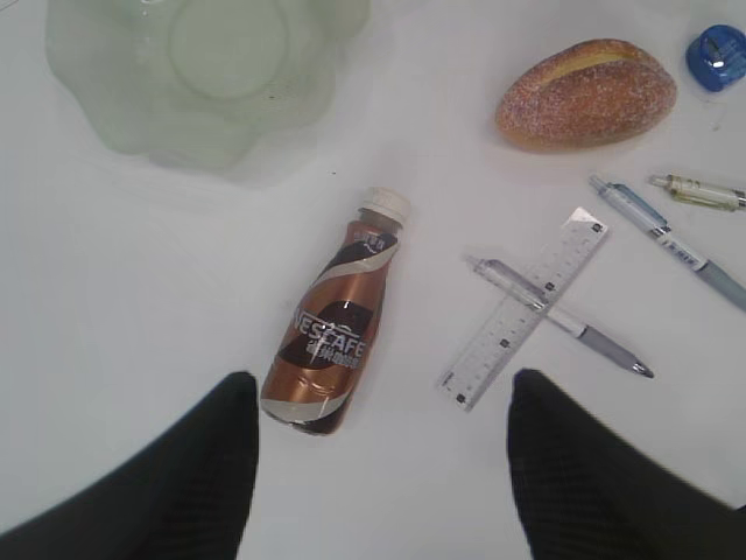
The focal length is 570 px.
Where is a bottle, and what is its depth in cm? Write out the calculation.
Position in the image: (330, 337)
Endpoints: (293, 426), (391, 191)
Size in the image = sqrt((391 - 293)**2 + (426 - 191)**2) = 255 px
Actual size ~ 16.2 cm
Distance = focal length * actual size / size in the image = 570 * 16.2 / 255 = 36.2 cm
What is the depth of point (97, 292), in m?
0.430
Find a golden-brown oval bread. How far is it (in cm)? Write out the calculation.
Position in the image: (602, 92)
Endpoints: (572, 47), (596, 145)
Size in the image = sqrt((596 - 572)**2 + (145 - 47)**2) = 101 px
Actual size ~ 6.2 cm
Distance = focal length * actual size / size in the image = 570 * 6.2 / 101 = 35.0 cm
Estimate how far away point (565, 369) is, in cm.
40.1
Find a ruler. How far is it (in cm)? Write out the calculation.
Position in the image: (514, 321)
Endpoints: (451, 399), (593, 218)
Size in the image = sqrt((593 - 451)**2 + (399 - 218)**2) = 230 px
Actual size ~ 16.1 cm
Distance = focal length * actual size / size in the image = 570 * 16.1 / 230 = 39.9 cm
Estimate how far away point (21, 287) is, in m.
0.435
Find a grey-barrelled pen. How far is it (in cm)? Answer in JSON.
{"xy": [491, 268], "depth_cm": 40.2}
